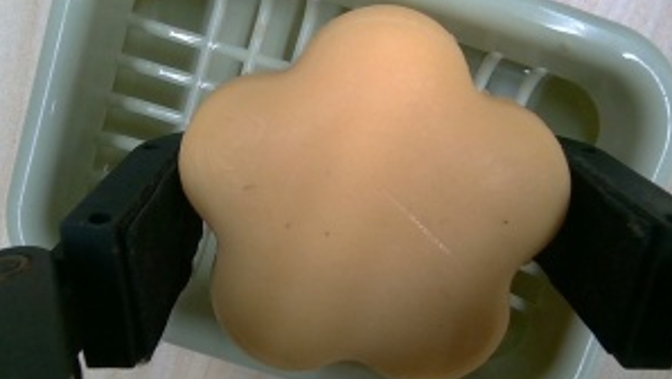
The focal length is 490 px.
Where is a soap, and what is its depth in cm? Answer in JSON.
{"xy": [377, 183], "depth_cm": 7.4}
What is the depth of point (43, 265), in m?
0.067
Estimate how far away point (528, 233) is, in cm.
7.7
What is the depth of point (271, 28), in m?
0.118
